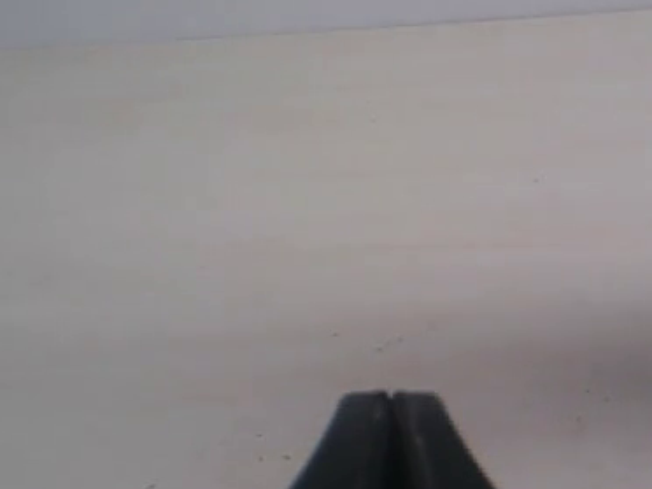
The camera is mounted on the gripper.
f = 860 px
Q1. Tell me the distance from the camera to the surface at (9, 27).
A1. 67.8 cm

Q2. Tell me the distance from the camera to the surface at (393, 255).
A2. 43.2 cm

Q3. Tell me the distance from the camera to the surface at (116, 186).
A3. 51.3 cm

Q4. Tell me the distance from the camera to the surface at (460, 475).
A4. 9.2 cm

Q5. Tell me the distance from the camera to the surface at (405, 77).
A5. 58.6 cm

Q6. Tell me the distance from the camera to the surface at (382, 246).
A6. 43.9 cm

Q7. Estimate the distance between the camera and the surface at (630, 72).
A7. 55.9 cm

